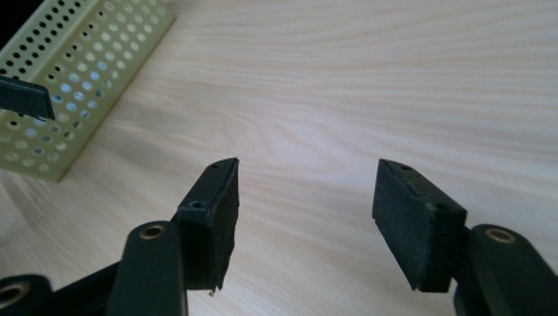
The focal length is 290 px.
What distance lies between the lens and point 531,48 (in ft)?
0.527

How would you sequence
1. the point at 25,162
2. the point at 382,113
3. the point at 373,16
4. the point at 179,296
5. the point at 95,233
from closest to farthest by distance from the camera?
the point at 179,296 → the point at 382,113 → the point at 373,16 → the point at 95,233 → the point at 25,162

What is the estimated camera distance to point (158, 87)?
0.335 meters

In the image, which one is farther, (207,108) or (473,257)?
(207,108)

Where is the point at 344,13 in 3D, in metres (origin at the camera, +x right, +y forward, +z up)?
(0.056, 0.245, 0.124)

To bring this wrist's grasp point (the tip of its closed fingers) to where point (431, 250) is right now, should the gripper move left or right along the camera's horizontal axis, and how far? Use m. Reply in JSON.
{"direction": "right", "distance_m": 0.029}

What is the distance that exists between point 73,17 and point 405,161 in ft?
1.808

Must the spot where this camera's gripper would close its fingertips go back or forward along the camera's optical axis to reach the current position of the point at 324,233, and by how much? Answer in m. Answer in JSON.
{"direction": "forward", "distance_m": 0.057}

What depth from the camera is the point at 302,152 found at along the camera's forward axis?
0.202 metres

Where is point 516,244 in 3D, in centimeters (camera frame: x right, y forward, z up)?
(5.2, 6.2, -1.9)

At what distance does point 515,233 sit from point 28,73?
595mm

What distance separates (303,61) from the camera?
24.2 centimetres

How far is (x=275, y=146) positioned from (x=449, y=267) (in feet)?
0.508

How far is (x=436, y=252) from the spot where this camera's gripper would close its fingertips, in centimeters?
5.5

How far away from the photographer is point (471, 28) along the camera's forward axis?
0.183 metres

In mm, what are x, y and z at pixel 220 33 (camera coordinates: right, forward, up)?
(-66, 325, 142)

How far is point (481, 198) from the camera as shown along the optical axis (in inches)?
5.52

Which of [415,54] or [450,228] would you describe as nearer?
[450,228]

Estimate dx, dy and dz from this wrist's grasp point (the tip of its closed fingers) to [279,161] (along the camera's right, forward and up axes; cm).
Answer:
(-0.8, 9.5, 0.4)

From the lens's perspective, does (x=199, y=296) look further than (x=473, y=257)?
Yes

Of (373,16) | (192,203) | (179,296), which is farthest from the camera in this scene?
(373,16)

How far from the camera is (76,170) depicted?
1.105 ft

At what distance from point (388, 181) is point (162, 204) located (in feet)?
0.674

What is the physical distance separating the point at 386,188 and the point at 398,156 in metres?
0.083

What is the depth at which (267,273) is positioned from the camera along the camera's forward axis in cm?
17.4

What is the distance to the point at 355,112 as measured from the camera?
19.5 centimetres

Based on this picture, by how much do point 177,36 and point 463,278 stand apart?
40.1 cm
